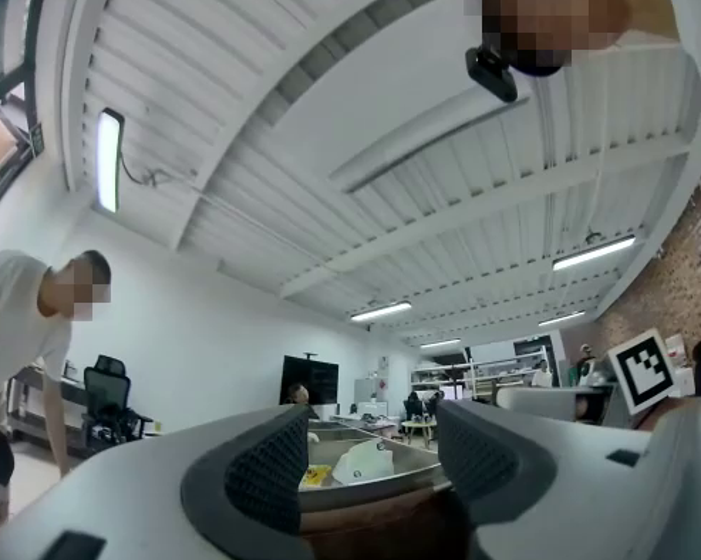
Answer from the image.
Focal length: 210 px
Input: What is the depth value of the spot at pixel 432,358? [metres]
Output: 5.06
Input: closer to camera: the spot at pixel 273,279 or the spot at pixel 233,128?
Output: spot at pixel 233,128
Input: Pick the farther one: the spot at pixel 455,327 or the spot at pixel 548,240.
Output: spot at pixel 455,327
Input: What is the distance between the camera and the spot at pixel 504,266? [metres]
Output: 2.78
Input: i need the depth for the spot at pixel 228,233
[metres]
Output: 2.58
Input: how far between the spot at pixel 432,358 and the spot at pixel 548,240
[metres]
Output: 3.93
